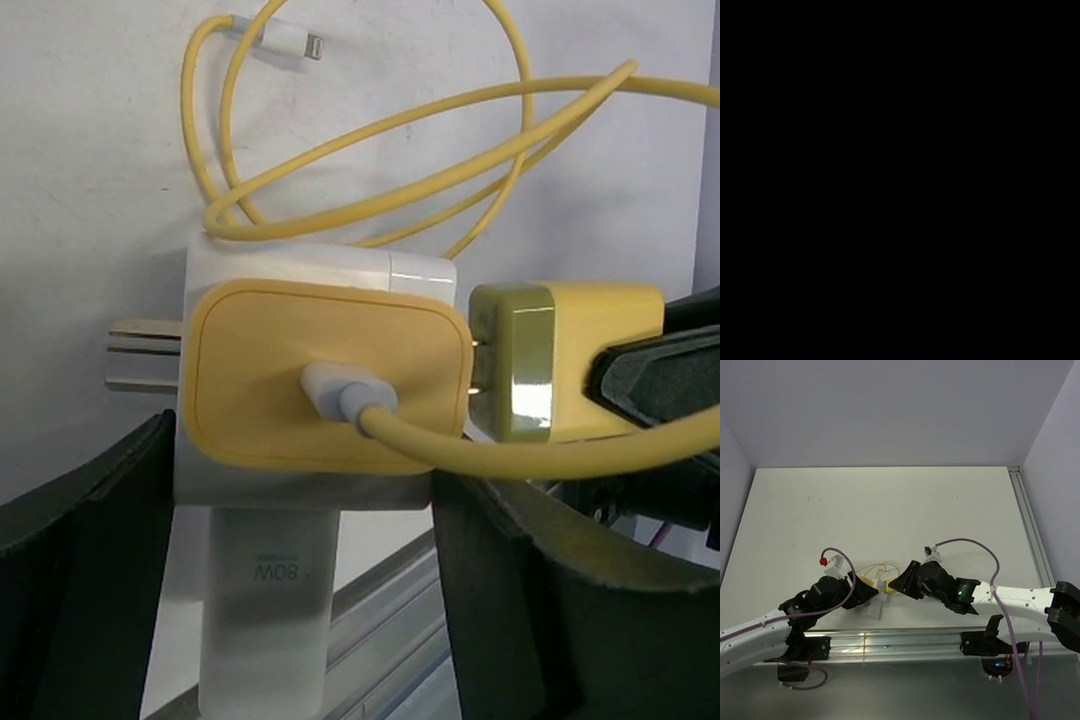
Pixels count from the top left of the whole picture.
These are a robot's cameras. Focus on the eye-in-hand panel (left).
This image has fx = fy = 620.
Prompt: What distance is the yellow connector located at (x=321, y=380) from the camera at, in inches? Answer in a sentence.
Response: The yellow connector located at (x=321, y=380) appears at a camera distance of 4.2 inches.

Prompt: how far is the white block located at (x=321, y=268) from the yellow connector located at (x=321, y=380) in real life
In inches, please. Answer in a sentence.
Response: Going straight from the yellow connector located at (x=321, y=380) to the white block located at (x=321, y=268) covers 1.2 inches.

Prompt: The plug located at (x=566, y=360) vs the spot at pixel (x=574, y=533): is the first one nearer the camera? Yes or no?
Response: No.

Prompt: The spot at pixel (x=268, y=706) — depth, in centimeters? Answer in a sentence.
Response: The z-distance from the camera to the spot at pixel (x=268, y=706) is 15.0 centimeters.

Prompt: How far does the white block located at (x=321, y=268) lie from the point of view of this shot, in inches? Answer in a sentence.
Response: Along the camera's viewing axis, the white block located at (x=321, y=268) is 5.0 inches out.

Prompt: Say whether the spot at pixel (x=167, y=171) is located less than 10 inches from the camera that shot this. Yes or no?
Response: Yes.

